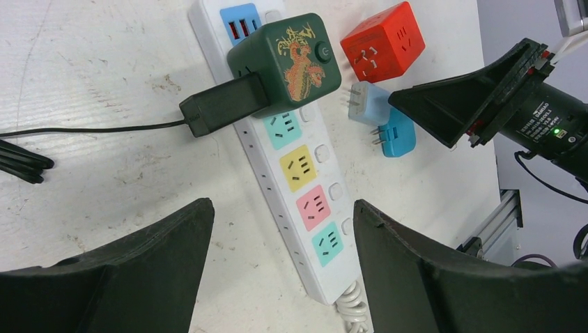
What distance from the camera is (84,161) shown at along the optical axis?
8.03 inches

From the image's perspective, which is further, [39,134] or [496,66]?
[496,66]

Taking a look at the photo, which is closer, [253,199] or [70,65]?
[70,65]

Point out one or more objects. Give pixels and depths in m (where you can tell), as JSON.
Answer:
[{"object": "socket", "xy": [306, 174], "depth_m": 0.280}, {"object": "small black plug", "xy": [223, 105], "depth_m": 0.191}, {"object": "dark green cube plug", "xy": [284, 63], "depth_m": 0.193}, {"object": "thin black cable", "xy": [89, 130]}]

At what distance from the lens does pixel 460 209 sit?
1.724ft

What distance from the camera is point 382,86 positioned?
39.0 cm

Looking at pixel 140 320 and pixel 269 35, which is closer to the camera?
pixel 140 320

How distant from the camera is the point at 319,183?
0.290m

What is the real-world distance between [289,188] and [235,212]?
2.09 inches

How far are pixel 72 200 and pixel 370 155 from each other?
0.308 m

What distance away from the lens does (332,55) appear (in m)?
0.218

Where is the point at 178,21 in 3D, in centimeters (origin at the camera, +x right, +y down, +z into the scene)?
(-9.3, -11.6, 24.0)

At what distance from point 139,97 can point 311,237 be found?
0.188m

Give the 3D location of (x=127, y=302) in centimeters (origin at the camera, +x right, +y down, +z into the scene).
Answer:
(-4.1, 3.4, 7.3)

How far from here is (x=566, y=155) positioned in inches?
10.38

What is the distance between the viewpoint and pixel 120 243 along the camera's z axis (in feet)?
0.292

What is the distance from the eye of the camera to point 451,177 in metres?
0.501

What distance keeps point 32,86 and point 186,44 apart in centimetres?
10.7
